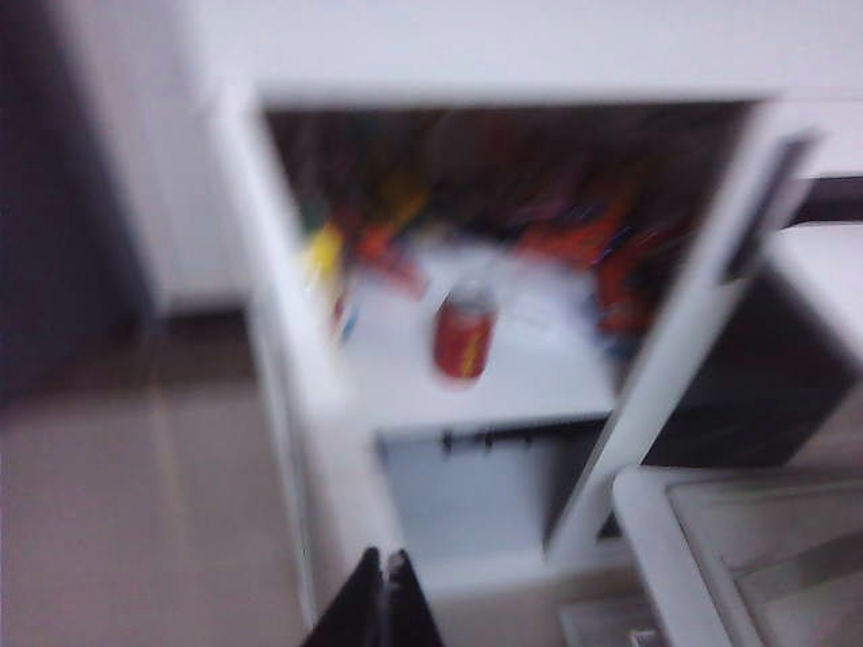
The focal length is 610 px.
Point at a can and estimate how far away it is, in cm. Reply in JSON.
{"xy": [464, 337], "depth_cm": 68.7}
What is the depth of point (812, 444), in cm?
80.7
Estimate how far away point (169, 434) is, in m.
1.19
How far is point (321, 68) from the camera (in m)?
0.38
